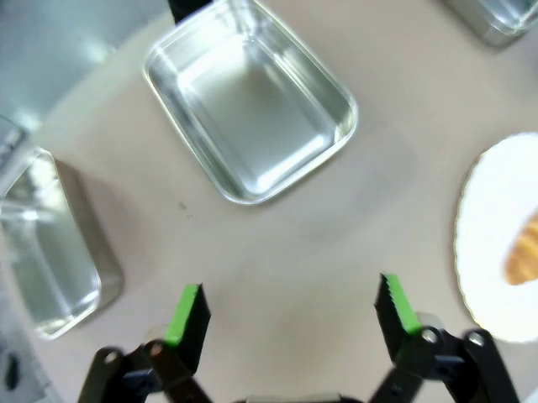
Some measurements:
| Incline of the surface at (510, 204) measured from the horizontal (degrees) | 3° |
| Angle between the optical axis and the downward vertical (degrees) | 10° |
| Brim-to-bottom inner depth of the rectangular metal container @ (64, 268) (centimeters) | 5.0 centimeters |
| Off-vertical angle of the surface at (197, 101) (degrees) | 87° |
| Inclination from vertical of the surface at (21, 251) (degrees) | 5° |
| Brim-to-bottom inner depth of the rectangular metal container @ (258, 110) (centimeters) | 5.3 centimeters |
